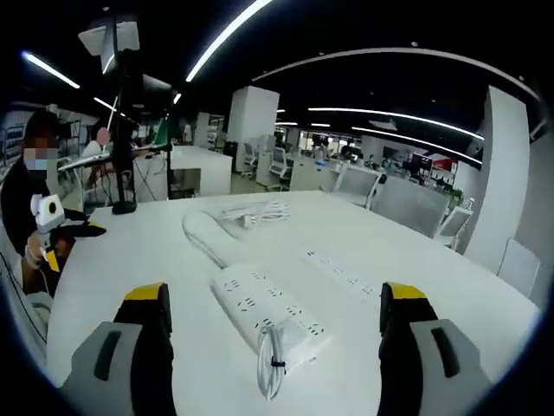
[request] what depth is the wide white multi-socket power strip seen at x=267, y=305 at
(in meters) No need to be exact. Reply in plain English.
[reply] From the viewpoint of this photo, the wide white multi-socket power strip seen at x=267, y=305 is 0.24 metres away.
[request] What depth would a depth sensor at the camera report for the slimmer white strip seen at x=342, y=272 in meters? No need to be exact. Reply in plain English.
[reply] The distance between the camera and the slimmer white strip seen at x=342, y=272 comes out to 0.38 metres.
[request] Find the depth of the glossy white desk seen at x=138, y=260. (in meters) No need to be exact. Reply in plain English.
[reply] In camera coordinates, the glossy white desk seen at x=138, y=260 has a depth of 0.29 metres.
